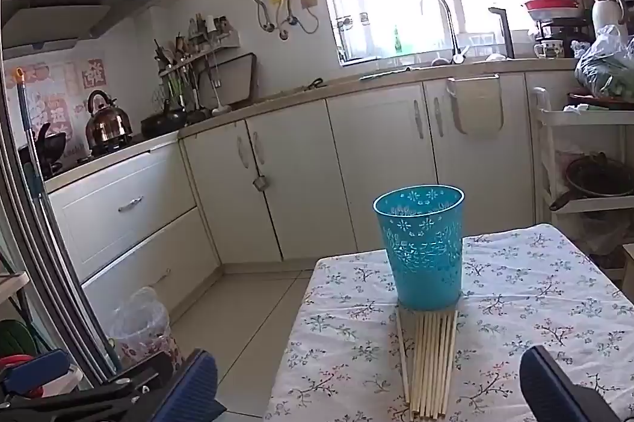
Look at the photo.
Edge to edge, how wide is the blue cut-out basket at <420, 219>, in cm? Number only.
10.7

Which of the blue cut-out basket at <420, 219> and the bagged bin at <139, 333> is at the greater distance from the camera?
bagged bin

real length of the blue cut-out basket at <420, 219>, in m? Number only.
0.194

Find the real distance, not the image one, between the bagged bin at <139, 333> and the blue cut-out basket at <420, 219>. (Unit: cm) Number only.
94.7

